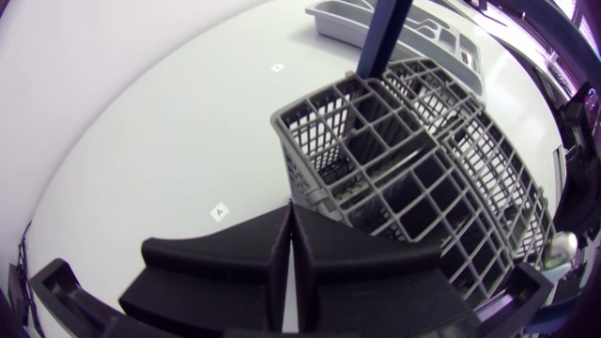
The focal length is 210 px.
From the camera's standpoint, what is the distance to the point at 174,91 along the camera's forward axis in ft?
1.03

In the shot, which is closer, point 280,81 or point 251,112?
point 251,112

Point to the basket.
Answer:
(423, 169)

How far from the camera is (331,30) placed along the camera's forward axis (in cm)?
34.0

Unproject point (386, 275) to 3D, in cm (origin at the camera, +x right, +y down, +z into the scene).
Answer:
(2.1, 2.7, 3.8)

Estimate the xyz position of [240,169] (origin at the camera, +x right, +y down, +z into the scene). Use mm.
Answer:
(-57, 18, 232)

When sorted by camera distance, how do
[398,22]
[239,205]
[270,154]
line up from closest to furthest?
1. [398,22]
2. [239,205]
3. [270,154]

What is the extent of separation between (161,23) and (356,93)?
0.46 meters

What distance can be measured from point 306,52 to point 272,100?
13.0 centimetres

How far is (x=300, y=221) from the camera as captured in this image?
77 millimetres

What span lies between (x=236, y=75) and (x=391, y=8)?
282 millimetres

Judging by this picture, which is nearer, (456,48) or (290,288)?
(290,288)

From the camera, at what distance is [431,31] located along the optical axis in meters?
0.31

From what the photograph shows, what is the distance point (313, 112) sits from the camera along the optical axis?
11.2 cm

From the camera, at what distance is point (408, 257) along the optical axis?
0.124 ft

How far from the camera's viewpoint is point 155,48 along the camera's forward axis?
0.36m

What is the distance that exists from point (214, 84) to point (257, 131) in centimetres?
13.0

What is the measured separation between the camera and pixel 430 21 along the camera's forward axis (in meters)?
0.34
